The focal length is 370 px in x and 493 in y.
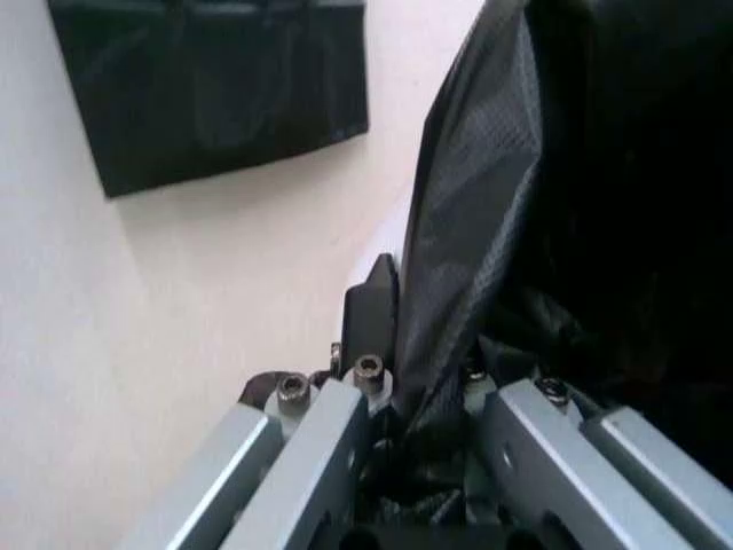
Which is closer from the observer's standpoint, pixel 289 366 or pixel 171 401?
pixel 171 401

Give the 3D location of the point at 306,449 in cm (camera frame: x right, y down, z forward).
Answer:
(-1.1, 2.5, 7.4)

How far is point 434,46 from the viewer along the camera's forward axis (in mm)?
512

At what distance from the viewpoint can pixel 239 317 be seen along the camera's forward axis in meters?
0.486

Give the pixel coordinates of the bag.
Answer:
[481, 251]

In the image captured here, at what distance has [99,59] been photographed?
0.311m

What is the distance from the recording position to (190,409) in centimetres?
48.7

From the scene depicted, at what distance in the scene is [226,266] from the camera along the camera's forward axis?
1.503 ft

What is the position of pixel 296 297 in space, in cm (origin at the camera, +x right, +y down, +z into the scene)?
(-9.5, 2.1, 52.0)

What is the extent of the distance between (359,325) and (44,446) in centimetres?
48.1

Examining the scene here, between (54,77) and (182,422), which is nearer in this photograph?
(54,77)

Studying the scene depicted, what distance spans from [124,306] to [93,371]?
0.219ft

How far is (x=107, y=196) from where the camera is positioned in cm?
34.9

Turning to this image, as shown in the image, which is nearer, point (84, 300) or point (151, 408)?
point (84, 300)

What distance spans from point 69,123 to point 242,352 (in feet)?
0.872

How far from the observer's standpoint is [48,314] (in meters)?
0.380

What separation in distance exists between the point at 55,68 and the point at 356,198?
0.332m

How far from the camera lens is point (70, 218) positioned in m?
0.367
